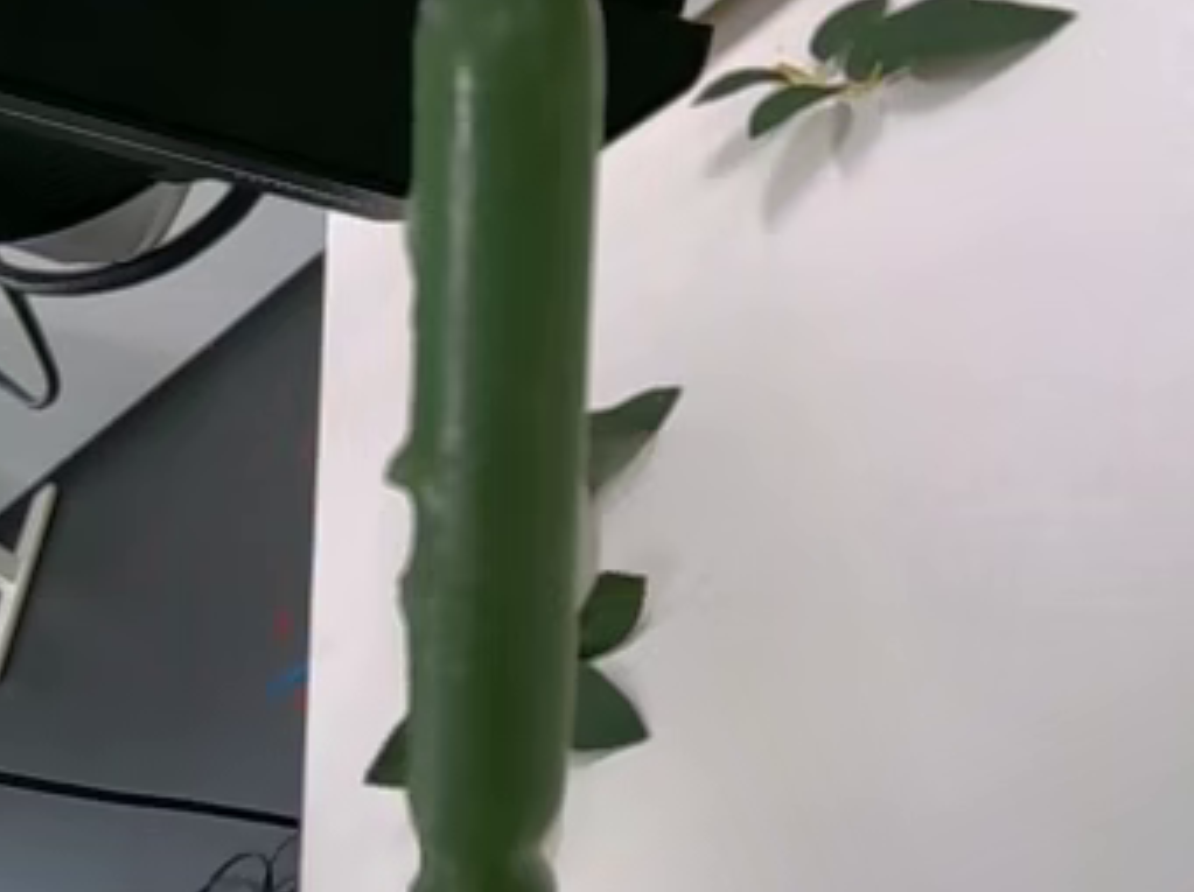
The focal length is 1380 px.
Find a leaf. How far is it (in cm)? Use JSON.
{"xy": [611, 610], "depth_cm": 49.0}
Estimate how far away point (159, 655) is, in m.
2.493
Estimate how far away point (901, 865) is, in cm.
36.5
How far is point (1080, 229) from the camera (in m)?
0.448
